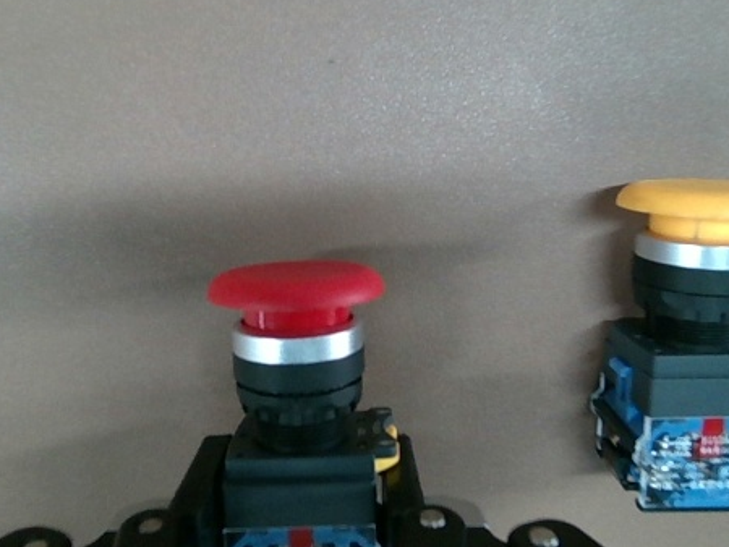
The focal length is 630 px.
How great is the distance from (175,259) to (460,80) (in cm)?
8.8

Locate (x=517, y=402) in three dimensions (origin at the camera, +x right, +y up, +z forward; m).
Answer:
(0.041, -0.035, 0.173)

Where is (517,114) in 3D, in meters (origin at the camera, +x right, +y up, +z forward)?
(0.039, 0.041, 0.159)

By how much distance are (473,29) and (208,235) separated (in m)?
0.09

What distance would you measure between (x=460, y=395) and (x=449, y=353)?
0.48 inches

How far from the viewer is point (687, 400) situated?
145mm

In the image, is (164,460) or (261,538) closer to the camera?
(261,538)

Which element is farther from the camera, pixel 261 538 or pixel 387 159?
pixel 387 159

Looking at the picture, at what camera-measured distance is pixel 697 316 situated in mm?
144

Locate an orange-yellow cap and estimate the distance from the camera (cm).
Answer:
(710, 201), 13.8 cm

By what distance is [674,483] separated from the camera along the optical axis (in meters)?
0.15

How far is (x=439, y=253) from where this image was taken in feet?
0.54

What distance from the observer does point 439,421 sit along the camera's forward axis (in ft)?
0.57

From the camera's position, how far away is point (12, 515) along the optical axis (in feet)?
0.58

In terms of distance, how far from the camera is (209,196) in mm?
162

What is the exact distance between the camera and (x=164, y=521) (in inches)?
4.69

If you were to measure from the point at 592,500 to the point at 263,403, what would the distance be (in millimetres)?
102
